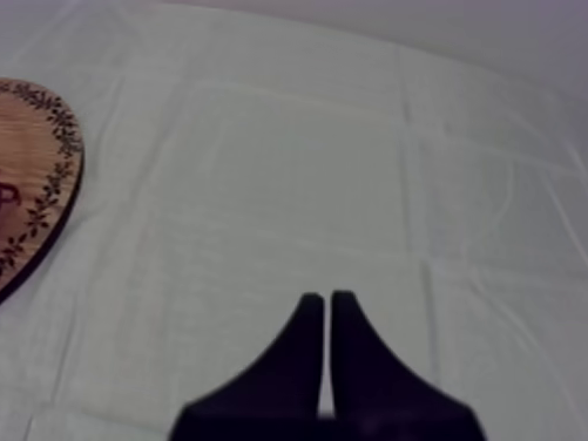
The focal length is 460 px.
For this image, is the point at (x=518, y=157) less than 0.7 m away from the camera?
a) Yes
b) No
a
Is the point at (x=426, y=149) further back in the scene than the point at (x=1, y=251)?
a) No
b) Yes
b
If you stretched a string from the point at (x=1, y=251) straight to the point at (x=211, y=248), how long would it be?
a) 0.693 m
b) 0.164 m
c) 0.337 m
b
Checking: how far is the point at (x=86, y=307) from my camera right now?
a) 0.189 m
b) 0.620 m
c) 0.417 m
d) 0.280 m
d
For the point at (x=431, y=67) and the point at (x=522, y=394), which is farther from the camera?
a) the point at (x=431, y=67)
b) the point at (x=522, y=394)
a
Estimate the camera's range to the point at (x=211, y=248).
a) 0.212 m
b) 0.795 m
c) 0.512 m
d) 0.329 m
d
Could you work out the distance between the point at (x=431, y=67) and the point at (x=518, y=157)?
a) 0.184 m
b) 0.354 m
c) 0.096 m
a
